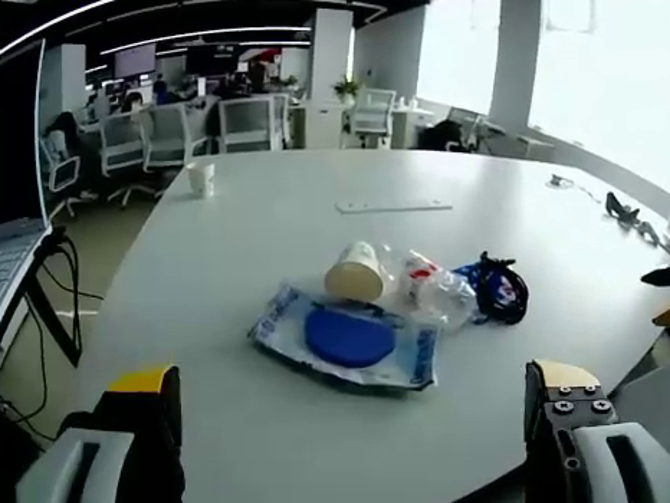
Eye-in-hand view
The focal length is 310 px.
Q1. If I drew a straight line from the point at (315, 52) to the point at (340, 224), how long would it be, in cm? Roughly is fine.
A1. Around 554 cm

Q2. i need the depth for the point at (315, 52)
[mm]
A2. Around 4783 mm

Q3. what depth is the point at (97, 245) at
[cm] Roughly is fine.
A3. Around 182 cm

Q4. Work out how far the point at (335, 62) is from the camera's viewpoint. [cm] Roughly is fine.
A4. Around 493 cm

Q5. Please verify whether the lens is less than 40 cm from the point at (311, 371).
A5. Yes

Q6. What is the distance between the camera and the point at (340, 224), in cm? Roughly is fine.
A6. Around 61 cm

